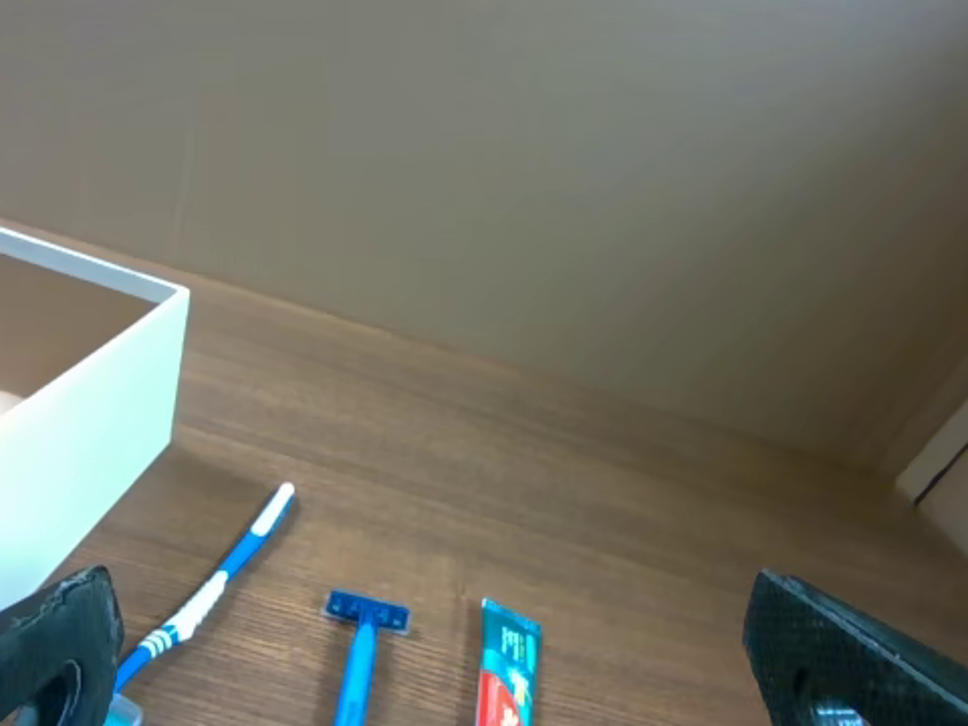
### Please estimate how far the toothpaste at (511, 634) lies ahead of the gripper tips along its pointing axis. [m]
Roughly 0.170m

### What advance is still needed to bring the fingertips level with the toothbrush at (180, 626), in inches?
Roughly 5.1in

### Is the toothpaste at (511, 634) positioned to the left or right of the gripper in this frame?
Right

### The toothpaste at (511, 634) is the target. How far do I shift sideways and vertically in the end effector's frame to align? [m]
Right: 0.030m and down: 0.189m

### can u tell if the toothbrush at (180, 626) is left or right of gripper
Left

